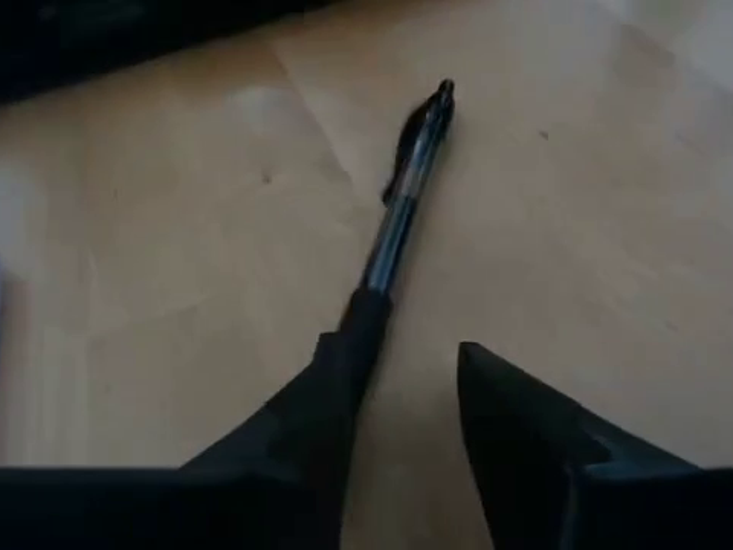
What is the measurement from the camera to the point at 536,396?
78 millimetres

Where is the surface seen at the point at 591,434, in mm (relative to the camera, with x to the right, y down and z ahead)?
(30, 21, 66)

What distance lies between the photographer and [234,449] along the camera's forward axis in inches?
2.39

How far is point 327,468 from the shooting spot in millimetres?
71

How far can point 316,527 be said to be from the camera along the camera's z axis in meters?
0.065

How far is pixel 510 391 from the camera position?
80 mm

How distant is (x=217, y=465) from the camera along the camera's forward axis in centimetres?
5.6

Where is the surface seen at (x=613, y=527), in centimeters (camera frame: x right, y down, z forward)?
(2.6, 2.6, 5.2)

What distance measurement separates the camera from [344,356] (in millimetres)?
95

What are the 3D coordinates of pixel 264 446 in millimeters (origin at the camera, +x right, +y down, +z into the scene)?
(-13, 22, 61)

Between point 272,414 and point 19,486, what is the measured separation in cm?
3.8

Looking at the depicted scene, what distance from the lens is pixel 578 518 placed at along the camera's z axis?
0.058m

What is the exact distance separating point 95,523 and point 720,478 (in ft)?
0.157

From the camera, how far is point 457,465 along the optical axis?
8.9 centimetres
